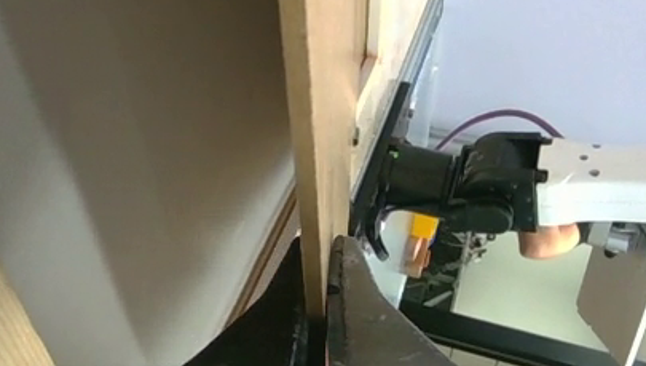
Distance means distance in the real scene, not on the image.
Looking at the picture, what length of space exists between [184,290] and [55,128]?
0.119 m

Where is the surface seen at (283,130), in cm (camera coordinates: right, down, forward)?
(-2.0, -2.7, 35.4)

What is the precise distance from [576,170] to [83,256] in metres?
0.470

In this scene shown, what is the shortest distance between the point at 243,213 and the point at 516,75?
0.692m

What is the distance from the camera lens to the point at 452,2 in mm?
872

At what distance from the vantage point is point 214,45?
24.9 centimetres

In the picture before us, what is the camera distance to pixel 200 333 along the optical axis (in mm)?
306

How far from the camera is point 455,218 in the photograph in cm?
62.2

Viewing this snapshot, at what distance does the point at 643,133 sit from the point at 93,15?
0.903m

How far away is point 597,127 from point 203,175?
80.3 cm

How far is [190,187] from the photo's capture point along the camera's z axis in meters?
0.259

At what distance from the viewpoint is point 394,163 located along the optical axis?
64.1 cm

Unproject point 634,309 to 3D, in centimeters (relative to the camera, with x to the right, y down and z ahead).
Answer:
(53.8, 21.7, 119.1)

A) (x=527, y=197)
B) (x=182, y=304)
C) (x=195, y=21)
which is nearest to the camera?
(x=195, y=21)

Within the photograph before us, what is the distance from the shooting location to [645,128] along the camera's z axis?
0.923 m

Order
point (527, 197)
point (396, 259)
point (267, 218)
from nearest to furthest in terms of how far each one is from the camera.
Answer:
1. point (267, 218)
2. point (527, 197)
3. point (396, 259)

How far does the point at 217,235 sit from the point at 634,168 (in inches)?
15.64

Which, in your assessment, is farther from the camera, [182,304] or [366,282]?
[182,304]

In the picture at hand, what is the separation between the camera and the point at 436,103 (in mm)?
1007

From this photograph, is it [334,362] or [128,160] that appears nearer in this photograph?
[334,362]

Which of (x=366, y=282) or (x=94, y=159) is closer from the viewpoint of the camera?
(x=366, y=282)

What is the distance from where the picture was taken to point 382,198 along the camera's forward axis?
2.118ft

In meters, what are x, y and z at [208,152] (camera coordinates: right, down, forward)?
(-0.044, -0.012, 0.267)
